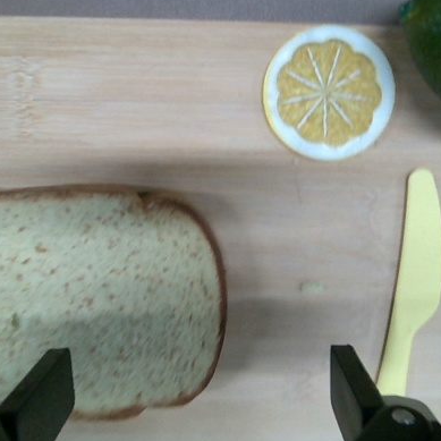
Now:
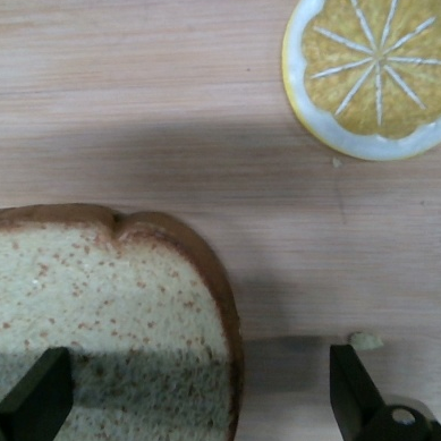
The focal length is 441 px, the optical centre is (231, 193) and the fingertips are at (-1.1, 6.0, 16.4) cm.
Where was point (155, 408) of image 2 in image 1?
[163, 333]
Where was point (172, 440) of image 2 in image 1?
[175, 358]
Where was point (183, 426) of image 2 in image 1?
[183, 347]
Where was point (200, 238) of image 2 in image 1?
[200, 211]
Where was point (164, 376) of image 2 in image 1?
[172, 309]
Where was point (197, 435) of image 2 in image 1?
[193, 354]
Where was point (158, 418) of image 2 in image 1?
[164, 341]
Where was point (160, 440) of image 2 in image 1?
[165, 358]
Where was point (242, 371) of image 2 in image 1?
[226, 305]
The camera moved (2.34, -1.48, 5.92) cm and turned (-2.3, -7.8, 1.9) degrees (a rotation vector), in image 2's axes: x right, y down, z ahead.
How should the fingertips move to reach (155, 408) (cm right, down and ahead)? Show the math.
Match in image 1: (163, 333)
Lens distortion: small
Corrected for the turn = (163, 333) rotated by (2.3, 7.8, -1.9) degrees = (228, 313)
Shift in y = 313 - 408 = -95 px
Pixels from centre = 313 - 193 = 120 px
Depth = (focal length * move down - pixels from centre * move ahead) / shift = (441 * (-1.48) - 120 * 5.92) / (-95) = (-652.68 - 710.4) / (-95) = -1363.08 / (-95) = 14.3 cm
Right of the camera = (x - centre x) * depth / focal length = (155 - 231) * 14.3 / 441 = -2.5 cm
Down from the camera = (y - centre y) * depth / focal length = (408 - 193) * 14.3 / 441 = 7.0 cm
Offset = (right, down, depth) - fingertips = (-2.5, 7.0, 14.3) - (-1.1, 6.0, 16.4) = (-1.4, 1.0, -2.1) cm
If I closed now, would that point be between the fingertips? yes
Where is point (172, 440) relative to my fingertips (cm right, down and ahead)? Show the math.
Match in image 1: (175, 358)
Lens distortion: small
Corrected for the turn = (175, 358) rotated by (2.3, 7.8, -1.9) degrees = (241, 338)
Shift in y = 338 - 440 = -102 px
Pixels from centre = 338 - 193 = 145 px
Depth = (focal length * move down - pixels from centre * move ahead) / shift = (441 * (-1.48) - 145 * 5.92) / (-102) = (-652.68 - 858.4) / (-102) = -1511.08 / (-102) = 14.8 cm
Right of the camera = (x - centre x) * depth / focal length = (172 - 231) * 14.8 / 441 = -2.0 cm
Down from the camera = (y - centre y) * depth / focal length = (440 - 193) * 14.8 / 441 = 8.3 cm
Offset = (right, down, depth) - fingertips = (-2.0, 8.3, 14.8) - (-1.1, 6.0, 16.4) = (-0.9, 2.3, -1.6) cm
If I closed now, would that point be between the fingertips? no
